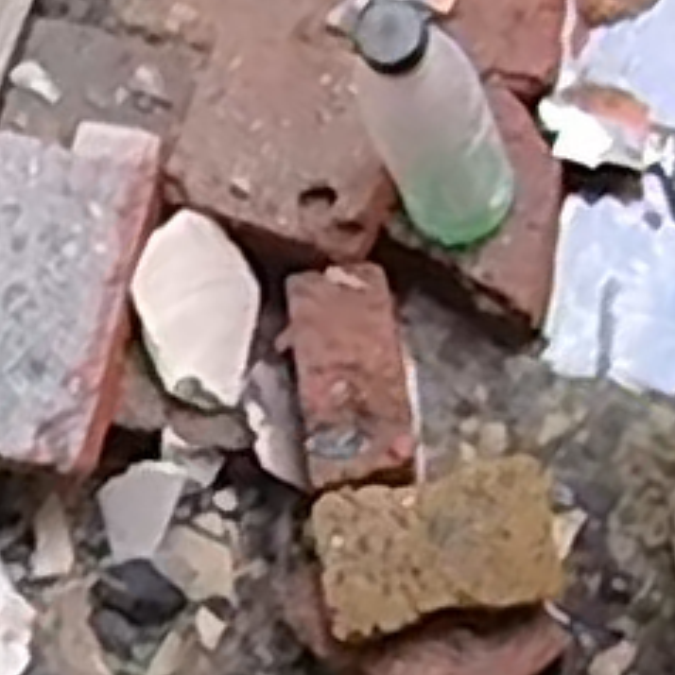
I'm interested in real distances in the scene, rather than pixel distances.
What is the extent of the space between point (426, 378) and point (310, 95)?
0.162 metres

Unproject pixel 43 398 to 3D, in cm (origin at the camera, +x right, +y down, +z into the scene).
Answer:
(-13.8, 2.8, 81.1)

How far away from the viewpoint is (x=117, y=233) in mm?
825

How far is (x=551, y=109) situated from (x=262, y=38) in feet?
0.528

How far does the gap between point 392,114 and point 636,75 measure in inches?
8.20

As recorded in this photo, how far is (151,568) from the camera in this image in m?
0.849

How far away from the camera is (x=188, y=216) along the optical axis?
0.837m

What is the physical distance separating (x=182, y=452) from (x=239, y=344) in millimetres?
60

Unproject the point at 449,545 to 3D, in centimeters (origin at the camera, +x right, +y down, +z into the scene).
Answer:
(5.2, 9.6, 78.0)

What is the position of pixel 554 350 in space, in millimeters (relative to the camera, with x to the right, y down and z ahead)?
(115, 7, 889)

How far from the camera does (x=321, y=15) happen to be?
0.904 m

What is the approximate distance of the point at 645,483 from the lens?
850mm

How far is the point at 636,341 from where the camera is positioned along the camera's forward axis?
873 millimetres

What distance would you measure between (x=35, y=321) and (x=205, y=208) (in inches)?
3.84

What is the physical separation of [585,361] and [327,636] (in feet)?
0.675

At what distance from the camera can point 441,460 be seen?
2.874 feet

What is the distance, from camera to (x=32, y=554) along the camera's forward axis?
0.875 metres

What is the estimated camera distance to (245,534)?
2.844 feet
